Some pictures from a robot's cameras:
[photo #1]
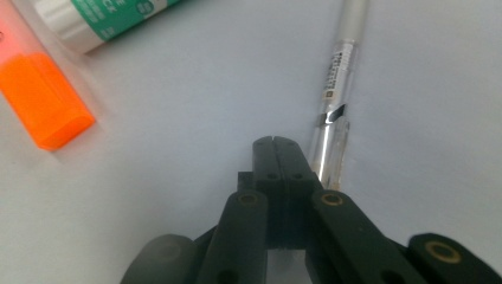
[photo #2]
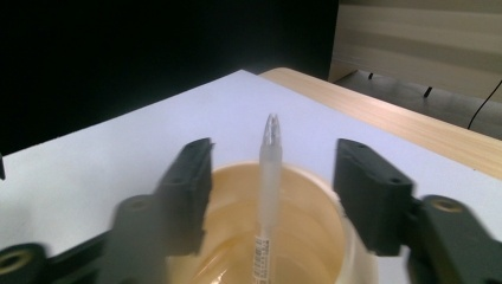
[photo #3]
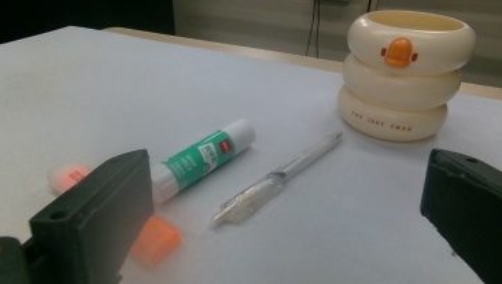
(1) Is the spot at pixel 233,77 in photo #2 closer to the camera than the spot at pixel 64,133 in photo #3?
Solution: No.
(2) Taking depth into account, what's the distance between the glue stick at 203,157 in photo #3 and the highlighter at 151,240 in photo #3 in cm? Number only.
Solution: 7
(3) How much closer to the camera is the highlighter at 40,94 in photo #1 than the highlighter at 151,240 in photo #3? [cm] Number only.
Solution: 6
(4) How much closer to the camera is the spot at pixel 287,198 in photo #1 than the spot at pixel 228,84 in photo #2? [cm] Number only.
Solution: 39
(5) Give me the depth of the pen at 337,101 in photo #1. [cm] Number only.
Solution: 12
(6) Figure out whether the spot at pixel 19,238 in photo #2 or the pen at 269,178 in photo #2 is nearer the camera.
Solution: pen at 269,178 in photo #2
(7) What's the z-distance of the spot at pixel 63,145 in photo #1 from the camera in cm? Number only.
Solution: 12
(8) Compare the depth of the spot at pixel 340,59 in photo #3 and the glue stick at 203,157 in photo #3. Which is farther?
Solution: spot at pixel 340,59 in photo #3
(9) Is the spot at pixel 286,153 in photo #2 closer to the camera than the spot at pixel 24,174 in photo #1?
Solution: No.
